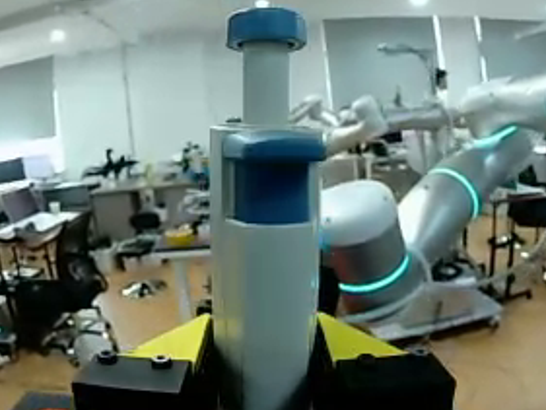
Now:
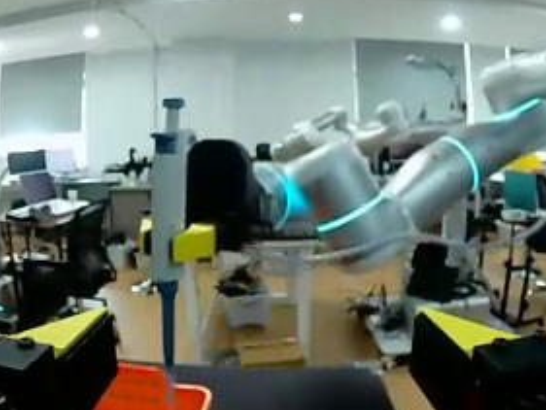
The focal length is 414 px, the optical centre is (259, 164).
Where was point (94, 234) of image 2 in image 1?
[80, 241]
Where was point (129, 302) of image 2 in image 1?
[121, 305]
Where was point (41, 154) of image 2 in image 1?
[19, 162]
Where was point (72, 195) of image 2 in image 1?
[55, 207]
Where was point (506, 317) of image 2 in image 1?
[493, 292]
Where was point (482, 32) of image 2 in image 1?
[451, 4]
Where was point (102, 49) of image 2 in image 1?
[69, 51]
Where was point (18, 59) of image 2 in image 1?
out of view
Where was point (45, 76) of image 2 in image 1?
[15, 82]
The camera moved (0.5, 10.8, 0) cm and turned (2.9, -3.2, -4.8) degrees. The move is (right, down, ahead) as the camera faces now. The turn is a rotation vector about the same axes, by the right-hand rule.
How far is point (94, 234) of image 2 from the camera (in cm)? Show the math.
Match in image 1: (80, 241)
Lens distortion: too large to triangulate
Depth by eye ≈ 241.6 cm
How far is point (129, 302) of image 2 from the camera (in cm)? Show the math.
Match in image 1: (121, 305)
Lens distortion: too large to triangulate
Depth by eye ≈ 281.3 cm
